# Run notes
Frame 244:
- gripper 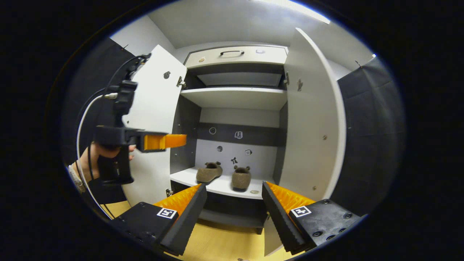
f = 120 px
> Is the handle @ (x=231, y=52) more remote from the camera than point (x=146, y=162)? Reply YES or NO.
YES
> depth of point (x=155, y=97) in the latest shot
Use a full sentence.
Point (x=155, y=97) in the latest shot is at a depth of 13.9 inches.
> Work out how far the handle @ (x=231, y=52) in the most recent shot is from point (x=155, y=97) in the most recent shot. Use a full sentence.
Measured in 3D, the distance from the handle @ (x=231, y=52) in the most recent shot to point (x=155, y=97) in the most recent shot is 17.8 inches.
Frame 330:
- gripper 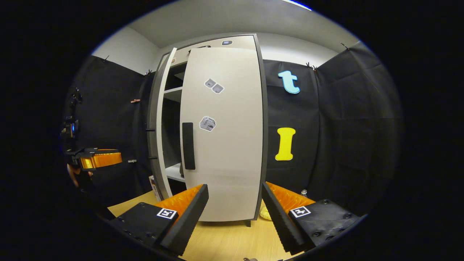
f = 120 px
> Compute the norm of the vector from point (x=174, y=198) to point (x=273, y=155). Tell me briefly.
From point (x=174, y=198) to point (x=273, y=155) it is 38.0 inches.
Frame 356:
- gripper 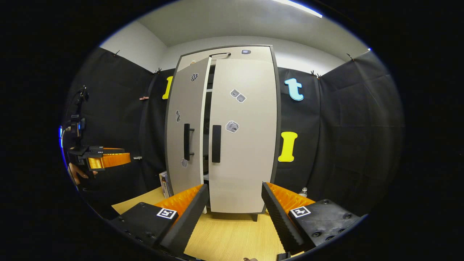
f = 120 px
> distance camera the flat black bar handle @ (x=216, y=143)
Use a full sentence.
Along the camera's viewing axis, the flat black bar handle @ (x=216, y=143) is 15.1 inches out.
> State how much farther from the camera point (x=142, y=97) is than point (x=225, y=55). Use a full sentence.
Relative to the camera, point (x=142, y=97) is deeper than point (x=225, y=55) by 20.9 inches.
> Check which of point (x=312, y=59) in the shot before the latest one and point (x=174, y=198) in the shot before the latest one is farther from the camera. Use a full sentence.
Between point (x=312, y=59) in the shot before the latest one and point (x=174, y=198) in the shot before the latest one, the one lying at greater depth is point (x=312, y=59) in the shot before the latest one.
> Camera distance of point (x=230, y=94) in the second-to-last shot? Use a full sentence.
By my estimate, point (x=230, y=94) in the second-to-last shot is 12.8 inches from the camera.
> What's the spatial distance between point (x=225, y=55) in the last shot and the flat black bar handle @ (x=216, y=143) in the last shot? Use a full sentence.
The segment joining point (x=225, y=55) in the last shot and the flat black bar handle @ (x=216, y=143) in the last shot has a length of 21.2 inches.
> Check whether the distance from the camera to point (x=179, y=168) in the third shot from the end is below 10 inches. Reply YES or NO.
NO
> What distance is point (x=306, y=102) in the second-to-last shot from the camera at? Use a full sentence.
The distance from the camera to point (x=306, y=102) in the second-to-last shot is 35.1 inches.
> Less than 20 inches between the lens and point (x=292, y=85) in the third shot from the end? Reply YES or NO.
YES
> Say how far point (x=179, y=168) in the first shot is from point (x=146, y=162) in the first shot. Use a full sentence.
Point (x=179, y=168) in the first shot and point (x=146, y=162) in the first shot are 9.5 inches apart.
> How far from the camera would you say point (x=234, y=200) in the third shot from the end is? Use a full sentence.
The distance between the lens and point (x=234, y=200) in the third shot from the end is 23.6 inches.
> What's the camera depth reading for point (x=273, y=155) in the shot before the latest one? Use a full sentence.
Relative to the camera, point (x=273, y=155) in the shot before the latest one sits at a depth of 37.5 inches.
